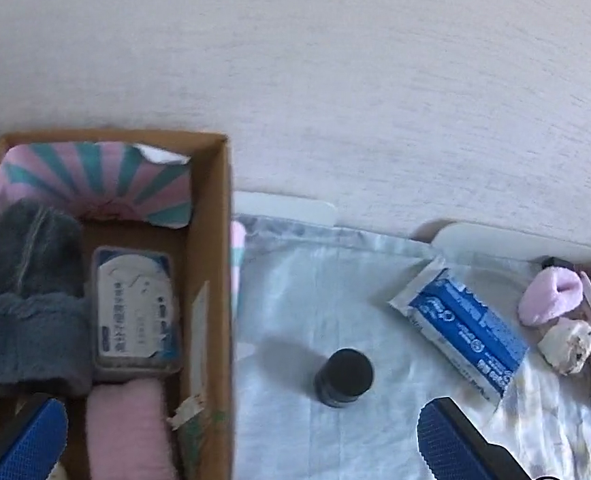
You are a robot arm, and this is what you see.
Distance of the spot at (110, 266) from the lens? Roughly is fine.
28 cm
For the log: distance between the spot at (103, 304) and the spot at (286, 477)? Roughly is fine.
18 cm
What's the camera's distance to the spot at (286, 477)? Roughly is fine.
26 cm
